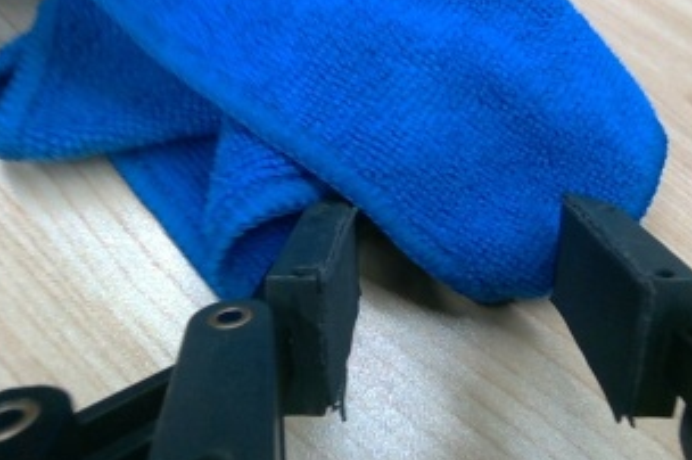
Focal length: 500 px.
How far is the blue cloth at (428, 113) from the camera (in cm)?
11.9
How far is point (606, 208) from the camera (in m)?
0.09
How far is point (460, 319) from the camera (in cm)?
11.7
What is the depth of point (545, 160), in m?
0.11
